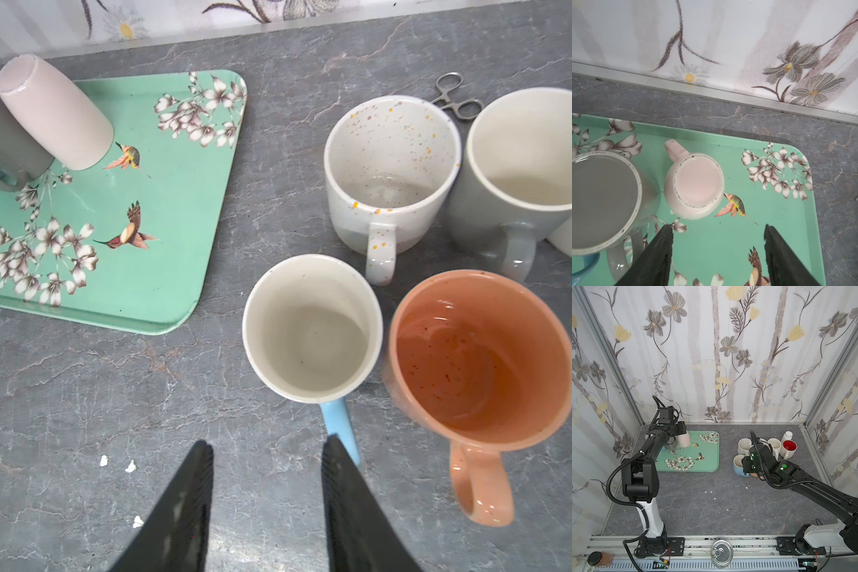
- the upright cream-lined mug seen at (312,341) lateral offset from jaws: Right: 4.5 cm
- fingertips to the upright cream-lined mug seen at (312,341) along approach axis: 17.1 cm
